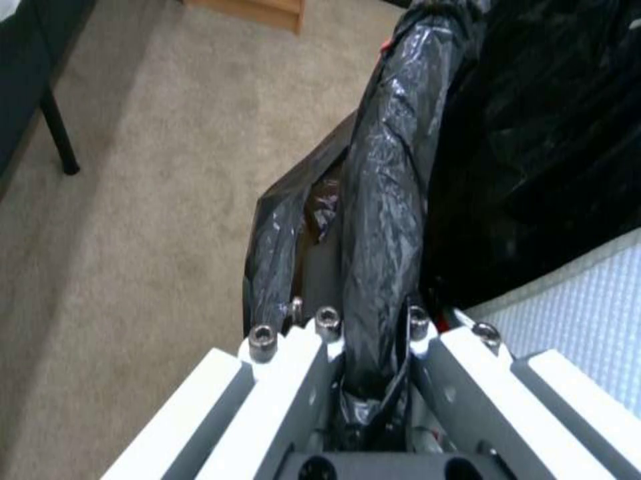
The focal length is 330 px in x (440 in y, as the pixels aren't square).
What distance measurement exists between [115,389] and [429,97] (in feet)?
1.99

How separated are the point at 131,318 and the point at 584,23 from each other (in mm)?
664

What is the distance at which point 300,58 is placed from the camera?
1099 mm

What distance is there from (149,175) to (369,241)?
0.75 metres

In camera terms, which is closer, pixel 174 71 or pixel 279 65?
pixel 174 71

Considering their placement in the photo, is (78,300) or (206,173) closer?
(78,300)

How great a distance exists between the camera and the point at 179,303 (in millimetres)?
624

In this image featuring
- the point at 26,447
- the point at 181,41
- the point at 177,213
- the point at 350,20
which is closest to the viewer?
the point at 26,447

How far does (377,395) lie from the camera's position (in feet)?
0.30

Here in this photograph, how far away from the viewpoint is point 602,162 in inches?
6.70

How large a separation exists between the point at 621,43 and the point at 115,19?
1.11 m

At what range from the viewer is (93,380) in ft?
1.74

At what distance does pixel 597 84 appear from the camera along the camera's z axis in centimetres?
16.0

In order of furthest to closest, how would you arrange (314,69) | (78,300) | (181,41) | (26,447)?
(314,69) > (181,41) > (78,300) > (26,447)

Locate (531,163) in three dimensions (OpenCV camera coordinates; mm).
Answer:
(120, -31, 185)

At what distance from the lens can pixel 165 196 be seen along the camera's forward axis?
28.21 inches

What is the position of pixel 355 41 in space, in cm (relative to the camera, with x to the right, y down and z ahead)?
(13.8, -56.2, 125.4)

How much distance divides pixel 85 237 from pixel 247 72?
566 millimetres

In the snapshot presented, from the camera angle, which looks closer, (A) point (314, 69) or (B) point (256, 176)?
(B) point (256, 176)

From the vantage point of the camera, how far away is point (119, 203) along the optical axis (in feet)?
2.23

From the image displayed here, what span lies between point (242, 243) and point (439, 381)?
663 mm

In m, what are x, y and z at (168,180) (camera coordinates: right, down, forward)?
(-0.341, -0.095, 0.737)

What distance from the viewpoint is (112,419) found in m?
0.52
